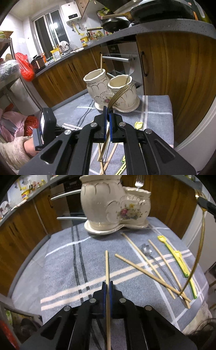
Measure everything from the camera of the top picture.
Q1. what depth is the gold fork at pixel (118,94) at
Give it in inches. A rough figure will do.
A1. Roughly 5in.

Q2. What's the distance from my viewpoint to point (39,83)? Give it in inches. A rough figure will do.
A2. About 42in.

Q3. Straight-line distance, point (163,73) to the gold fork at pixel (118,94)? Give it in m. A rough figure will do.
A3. It's about 0.33m.

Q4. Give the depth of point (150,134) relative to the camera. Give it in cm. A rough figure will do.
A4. It's roughly 6cm from the lens.

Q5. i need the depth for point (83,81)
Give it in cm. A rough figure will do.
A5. It's roughly 144cm from the lens.

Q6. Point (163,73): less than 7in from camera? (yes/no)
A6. no

